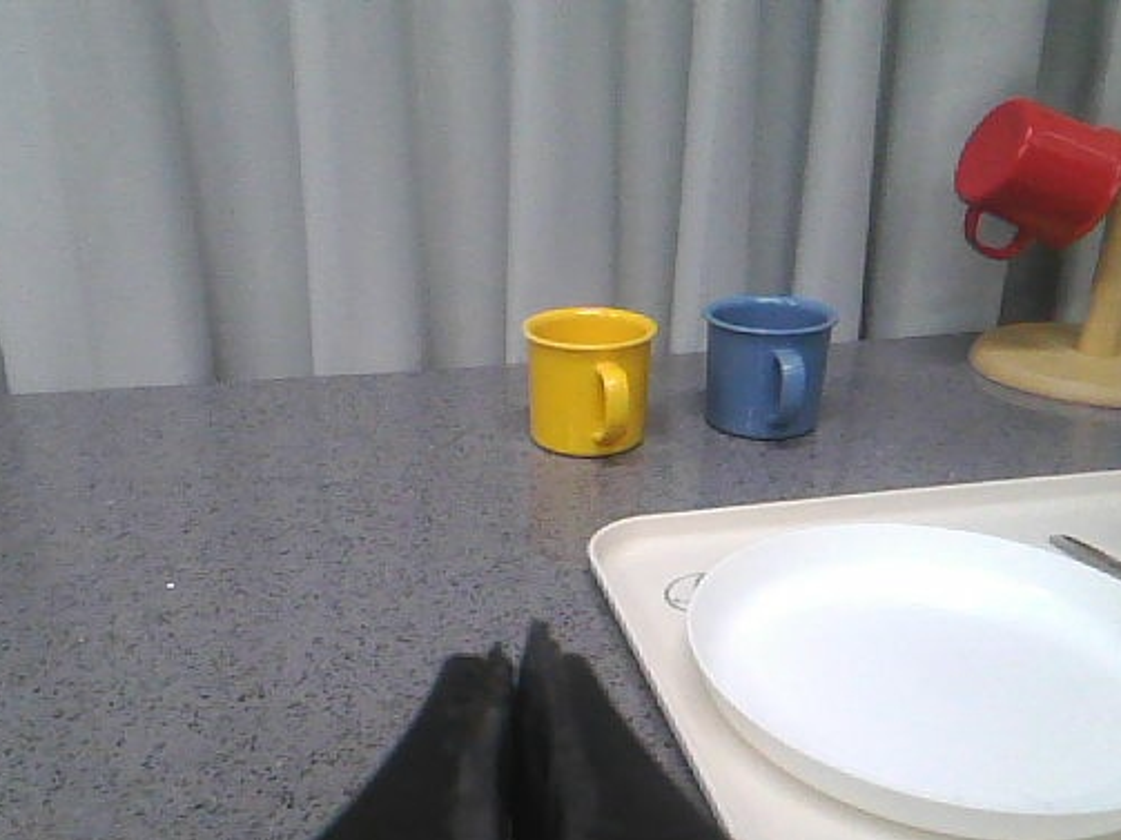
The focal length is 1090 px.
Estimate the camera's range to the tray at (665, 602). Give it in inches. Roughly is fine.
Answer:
19 in.
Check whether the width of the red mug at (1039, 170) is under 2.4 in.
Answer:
No.
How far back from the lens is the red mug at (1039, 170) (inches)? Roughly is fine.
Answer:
26 in.
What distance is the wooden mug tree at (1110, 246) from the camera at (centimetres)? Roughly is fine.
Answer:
71 cm.
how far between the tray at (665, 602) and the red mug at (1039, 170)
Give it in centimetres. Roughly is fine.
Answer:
39 cm.
